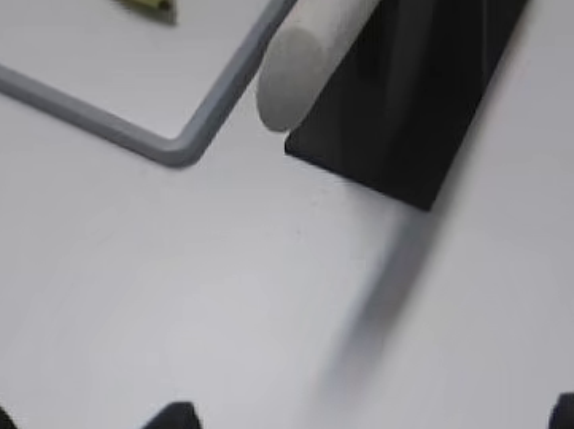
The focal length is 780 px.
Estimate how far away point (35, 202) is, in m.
0.36
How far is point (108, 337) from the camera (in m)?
0.34
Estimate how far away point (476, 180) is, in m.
0.38
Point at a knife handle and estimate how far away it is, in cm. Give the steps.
Location: (329, 18)
Edge pixels: (293, 7), (350, 43)
Span in the image = √((350 − 293)² + (43 − 7)²) = 67 px
Actual span ≈ 1.9 cm
Distance from the camera = focal length × actual span / span in the image = 780 × 1.9 / 67 = 22.1 cm
